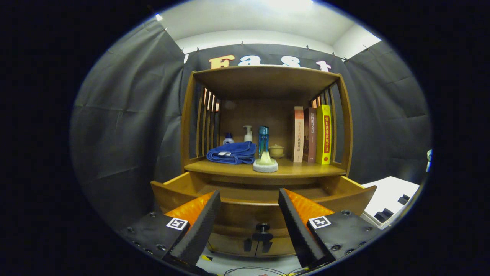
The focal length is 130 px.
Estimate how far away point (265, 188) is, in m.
0.497
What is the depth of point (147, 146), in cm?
71.2
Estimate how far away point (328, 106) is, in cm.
43.2
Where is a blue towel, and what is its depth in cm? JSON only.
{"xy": [235, 152], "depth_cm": 47.7}
